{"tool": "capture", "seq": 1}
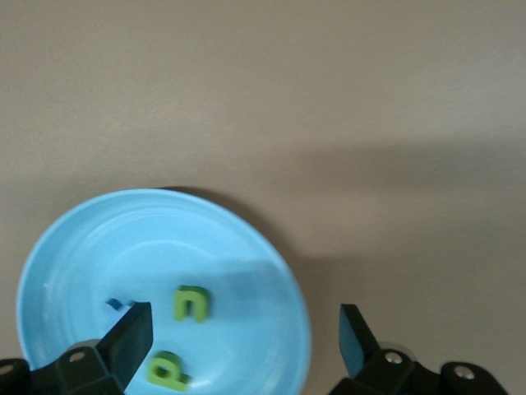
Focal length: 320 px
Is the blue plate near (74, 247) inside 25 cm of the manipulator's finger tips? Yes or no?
Yes
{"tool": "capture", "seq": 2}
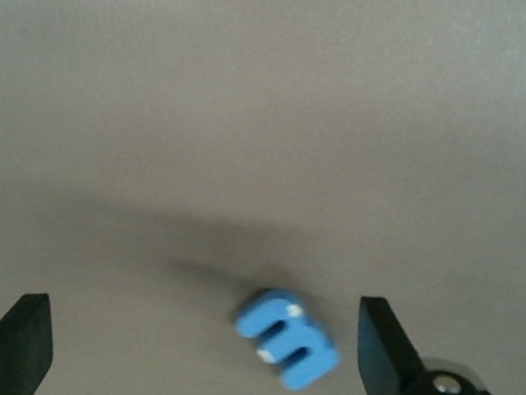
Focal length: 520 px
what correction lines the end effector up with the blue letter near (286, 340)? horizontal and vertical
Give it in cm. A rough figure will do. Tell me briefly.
3 cm right and 2 cm down, roughly.
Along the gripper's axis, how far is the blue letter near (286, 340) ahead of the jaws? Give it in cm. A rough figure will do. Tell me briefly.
3 cm in the pointing direction.
